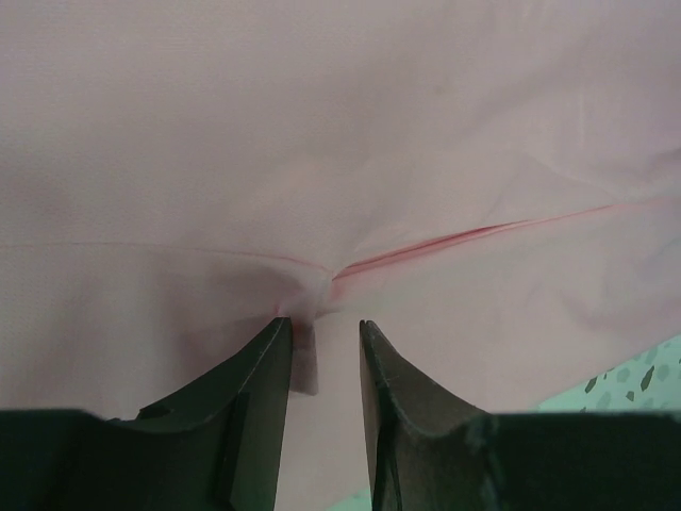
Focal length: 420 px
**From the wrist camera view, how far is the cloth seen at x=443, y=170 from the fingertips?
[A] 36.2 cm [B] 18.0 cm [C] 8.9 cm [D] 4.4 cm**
[C] 8.9 cm

